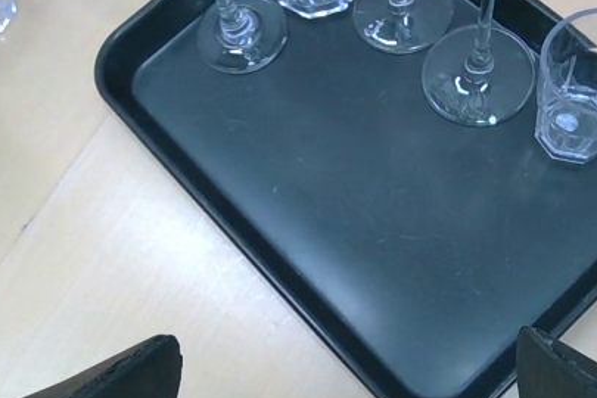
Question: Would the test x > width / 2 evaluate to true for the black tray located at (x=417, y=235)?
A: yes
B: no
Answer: A

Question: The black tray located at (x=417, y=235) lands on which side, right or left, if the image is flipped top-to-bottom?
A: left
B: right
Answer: B

